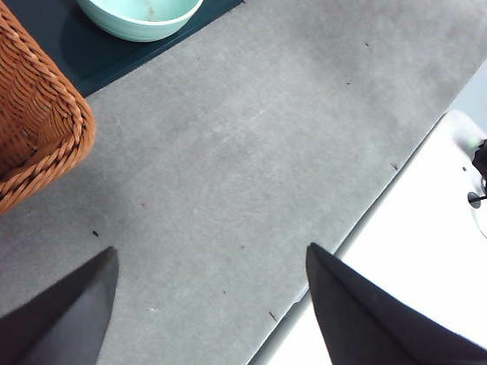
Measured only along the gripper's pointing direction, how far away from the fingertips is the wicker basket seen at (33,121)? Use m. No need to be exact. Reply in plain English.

In the pointing direction, the distance still to close between the jaws and the wicker basket seen at (33,121) is 0.18 m.

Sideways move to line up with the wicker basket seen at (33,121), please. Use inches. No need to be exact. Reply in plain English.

To be in line with the wicker basket seen at (33,121), the fingertips should slide 5 in to the left.

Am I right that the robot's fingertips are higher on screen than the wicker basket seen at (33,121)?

No.

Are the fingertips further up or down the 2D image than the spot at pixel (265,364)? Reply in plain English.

The fingertips are further up in the 2D image.

